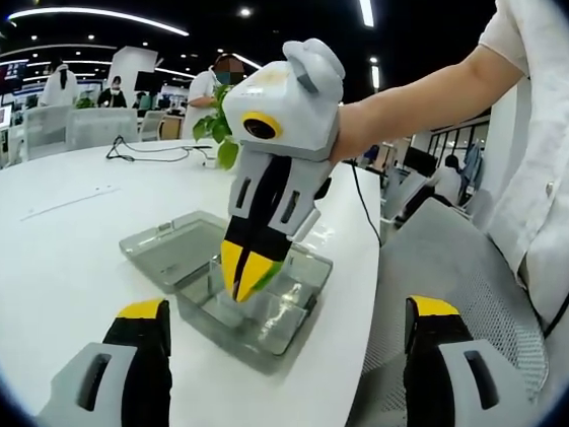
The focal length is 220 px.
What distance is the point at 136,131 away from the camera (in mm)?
903

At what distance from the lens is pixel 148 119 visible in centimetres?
209.4

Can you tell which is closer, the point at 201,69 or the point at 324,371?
the point at 324,371

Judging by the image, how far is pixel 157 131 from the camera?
2435 mm

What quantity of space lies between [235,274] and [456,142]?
18.633ft

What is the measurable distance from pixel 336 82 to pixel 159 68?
619.4cm

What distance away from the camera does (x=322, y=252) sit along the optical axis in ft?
1.233

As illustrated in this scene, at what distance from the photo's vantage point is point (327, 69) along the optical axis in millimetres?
104

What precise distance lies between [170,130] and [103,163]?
13.077ft

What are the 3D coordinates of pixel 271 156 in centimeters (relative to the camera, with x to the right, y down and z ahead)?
(-1.1, -4.7, 17.4)

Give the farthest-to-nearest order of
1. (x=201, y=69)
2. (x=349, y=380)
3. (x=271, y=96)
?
(x=201, y=69), (x=349, y=380), (x=271, y=96)

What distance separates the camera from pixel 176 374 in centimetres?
12.6

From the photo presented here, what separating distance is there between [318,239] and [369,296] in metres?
0.162

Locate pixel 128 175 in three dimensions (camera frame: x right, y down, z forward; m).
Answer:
(-0.441, -0.103, 0.479)

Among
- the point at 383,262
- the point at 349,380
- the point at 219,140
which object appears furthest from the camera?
the point at 219,140

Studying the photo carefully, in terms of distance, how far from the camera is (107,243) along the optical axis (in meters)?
0.234

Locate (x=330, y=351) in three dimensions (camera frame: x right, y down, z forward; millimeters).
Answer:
(48, 146, 188)

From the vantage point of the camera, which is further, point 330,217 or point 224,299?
point 330,217

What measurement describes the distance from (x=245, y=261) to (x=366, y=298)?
0.673 ft

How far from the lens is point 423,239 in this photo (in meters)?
0.312

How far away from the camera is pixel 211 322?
0.495 feet

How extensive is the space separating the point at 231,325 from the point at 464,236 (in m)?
0.325

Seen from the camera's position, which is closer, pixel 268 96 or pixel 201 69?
pixel 268 96
